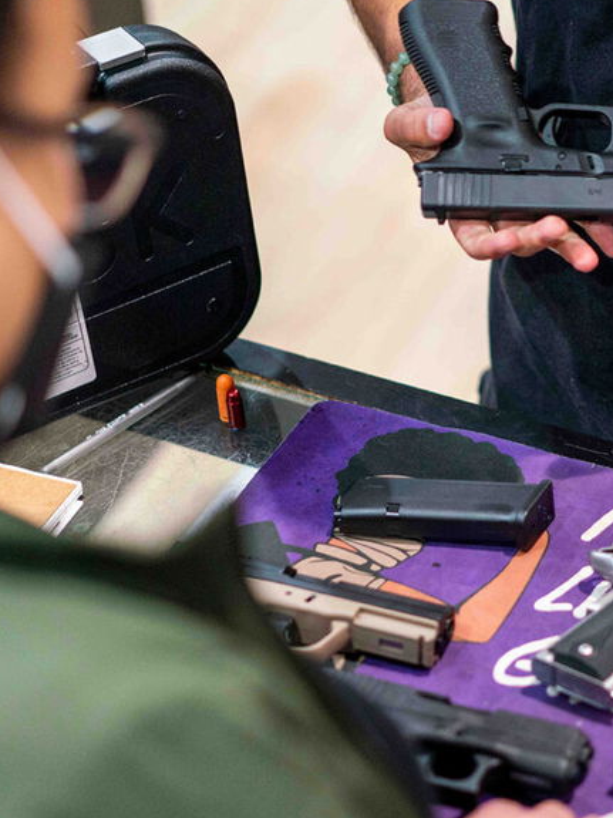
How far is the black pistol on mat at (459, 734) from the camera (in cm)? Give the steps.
Opposite edges: (327, 673), (587, 738)
Real span ≈ 17.3 cm
Apparent span = √((587 − 327)² + (738 − 673)²) = 268 px
Focal length ≈ 1450 px
Depth = focal length × real span ÷ apparent span = 1450 × 17.3 ÷ 268 = 93.6 cm
